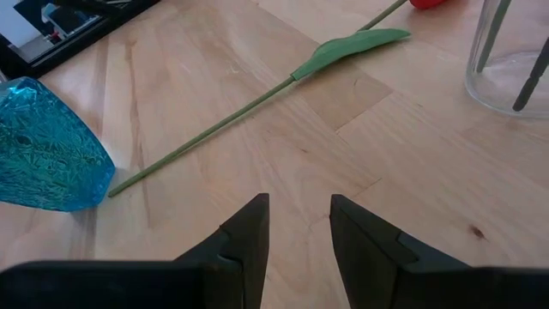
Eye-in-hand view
How far is the blue vase @ (56,162) displaced sideways from the gripper fingers? Answer: left by 16.6 cm
How far is the thin green stem @ (201,137) displaced sideways from the gripper fingers? Answer: left by 7.1 cm
camera to the thin green stem @ (201,137) distance pls Answer: 22.8 cm
